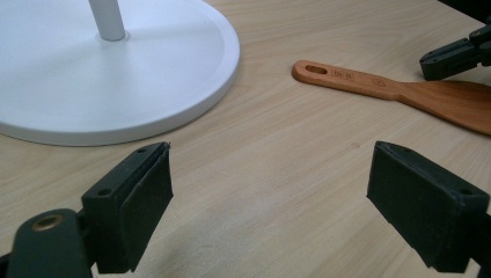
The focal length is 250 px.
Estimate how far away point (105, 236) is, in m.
0.06
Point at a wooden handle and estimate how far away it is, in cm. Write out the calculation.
Location: (316, 73)
Opposite edges: (292, 69), (398, 91)
Span in pixels = √((398 - 292)² + (91 - 69)²) = 108 px
True span ≈ 9.9 cm
Depth = focal length × true span / span in pixels = 250 × 9.9 / 108 = 22.9 cm
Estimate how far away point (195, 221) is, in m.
0.13
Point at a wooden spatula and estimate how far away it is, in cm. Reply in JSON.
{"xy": [455, 101], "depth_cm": 23.3}
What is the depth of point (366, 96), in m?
0.23
